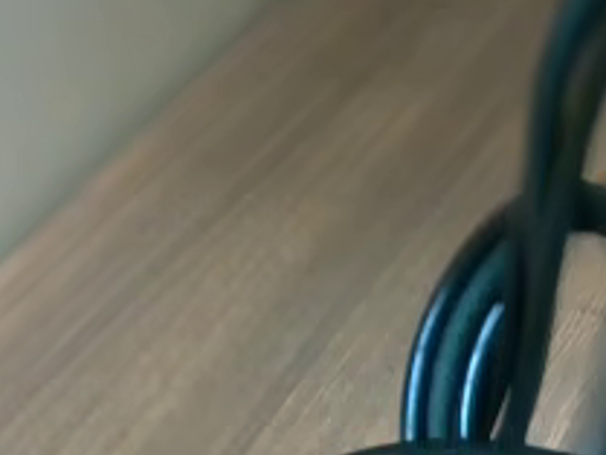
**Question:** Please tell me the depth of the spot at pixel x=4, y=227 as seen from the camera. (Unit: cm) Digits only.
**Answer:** 65.7

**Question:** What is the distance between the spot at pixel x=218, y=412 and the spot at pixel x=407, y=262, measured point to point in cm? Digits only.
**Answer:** 14.1

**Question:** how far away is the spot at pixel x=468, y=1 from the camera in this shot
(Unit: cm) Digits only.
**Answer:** 77.0

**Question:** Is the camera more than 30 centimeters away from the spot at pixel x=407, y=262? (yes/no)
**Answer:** Yes.

